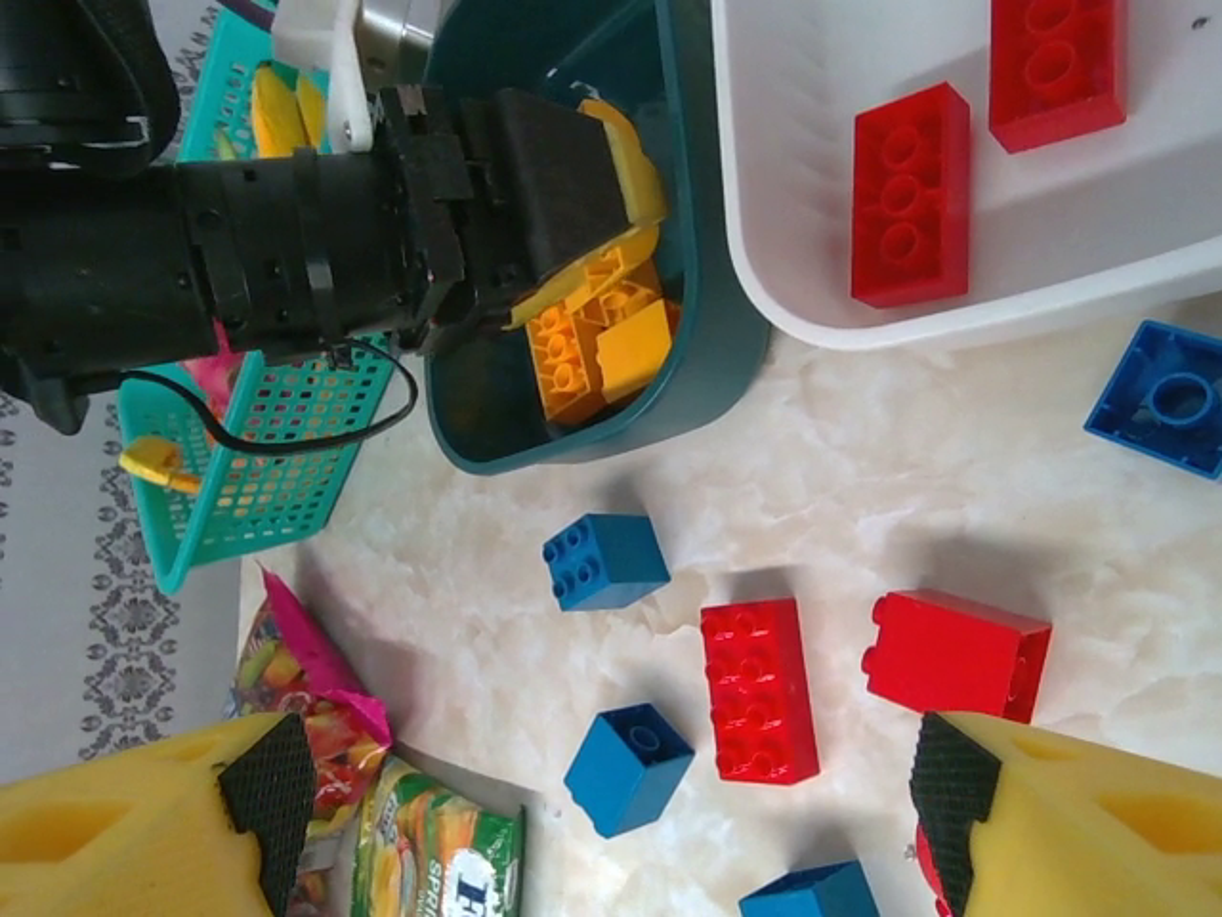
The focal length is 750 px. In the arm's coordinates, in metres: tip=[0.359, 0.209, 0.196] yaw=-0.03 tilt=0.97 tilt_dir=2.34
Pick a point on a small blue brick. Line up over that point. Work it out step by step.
Small blue brick: at (604, 562)
Going straight down, the gripper lands at: (1038, 660)
Offset right in the picture ~ -0.152 m
Offset up in the picture ~ 0.031 m
Picture right, in the arm's axes = (cos(yaw), sin(yaw)) = (cos(-0.03), sin(-0.03)) = (1.000, -0.030)
Picture up, in the arm's axes = (-sin(yaw), cos(yaw)) = (0.030, 1.000)
Move = offset right * picture right + offset up * picture up = -0.152 * (1.000, -0.030) + 0.031 * (0.030, 1.000) = (-0.151, 0.036) m
Target = tip + move = (0.359, 0.209) + (-0.151, 0.036) = (0.208, 0.245) m
Distance to move = sqrt((-0.151)**2 + 0.036**2) = 0.155 m
Lined up already (within 0.02 m)? 0.155 >= 0.02, so no
